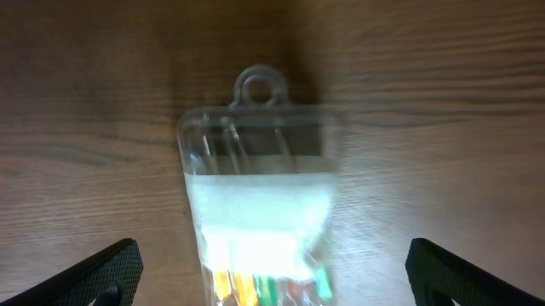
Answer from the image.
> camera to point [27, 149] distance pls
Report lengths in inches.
5.4 inches
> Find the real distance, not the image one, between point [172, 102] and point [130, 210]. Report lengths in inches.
2.6 inches
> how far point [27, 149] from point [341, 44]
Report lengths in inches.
6.4 inches
